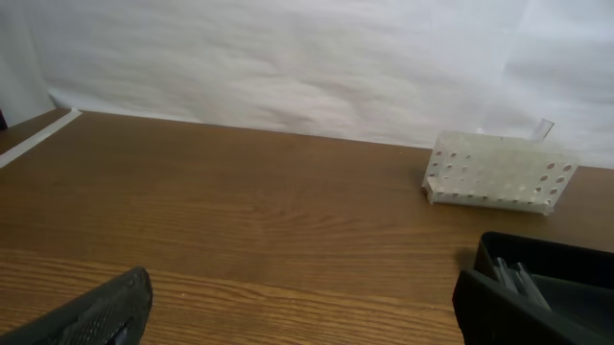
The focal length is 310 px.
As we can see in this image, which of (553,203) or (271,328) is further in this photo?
(553,203)

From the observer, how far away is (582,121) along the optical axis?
57.1cm

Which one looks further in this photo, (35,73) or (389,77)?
(35,73)

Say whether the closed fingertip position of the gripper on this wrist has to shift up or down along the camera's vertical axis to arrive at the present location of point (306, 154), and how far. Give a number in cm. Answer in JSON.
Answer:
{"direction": "up", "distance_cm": 7.0}

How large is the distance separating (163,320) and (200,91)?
467 millimetres

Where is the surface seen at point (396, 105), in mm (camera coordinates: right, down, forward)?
(184, -129, 593)

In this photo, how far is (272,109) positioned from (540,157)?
0.447m

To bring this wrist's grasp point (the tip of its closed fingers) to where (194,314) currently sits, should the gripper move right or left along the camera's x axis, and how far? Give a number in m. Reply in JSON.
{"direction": "left", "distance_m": 0.095}

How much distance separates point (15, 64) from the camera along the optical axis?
0.593 metres

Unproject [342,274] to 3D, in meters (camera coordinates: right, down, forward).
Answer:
(0.045, 0.108, 0.330)

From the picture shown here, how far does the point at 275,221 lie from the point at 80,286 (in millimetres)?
211

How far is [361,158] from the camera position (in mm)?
571

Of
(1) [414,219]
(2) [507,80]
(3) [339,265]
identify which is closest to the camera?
(3) [339,265]

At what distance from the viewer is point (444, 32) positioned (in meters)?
0.525

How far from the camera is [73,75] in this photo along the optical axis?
636 mm

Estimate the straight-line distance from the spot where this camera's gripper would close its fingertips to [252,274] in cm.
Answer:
24.0

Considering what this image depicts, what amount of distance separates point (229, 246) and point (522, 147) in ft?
1.389

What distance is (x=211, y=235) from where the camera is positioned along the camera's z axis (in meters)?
0.367

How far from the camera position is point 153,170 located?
0.480 m

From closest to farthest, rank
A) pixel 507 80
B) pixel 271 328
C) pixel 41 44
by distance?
pixel 271 328 → pixel 507 80 → pixel 41 44

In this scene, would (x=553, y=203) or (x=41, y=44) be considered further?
(x=41, y=44)

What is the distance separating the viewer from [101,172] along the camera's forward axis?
18.36 inches

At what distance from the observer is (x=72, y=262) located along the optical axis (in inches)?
12.45

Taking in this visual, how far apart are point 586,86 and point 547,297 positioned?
1.439ft

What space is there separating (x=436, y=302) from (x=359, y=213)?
0.150 meters

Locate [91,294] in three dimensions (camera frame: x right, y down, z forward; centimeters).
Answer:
(-5.2, 3.0, 7.7)

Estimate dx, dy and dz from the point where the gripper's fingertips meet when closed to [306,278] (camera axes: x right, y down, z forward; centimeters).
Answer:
(0.6, 7.3, 22.5)
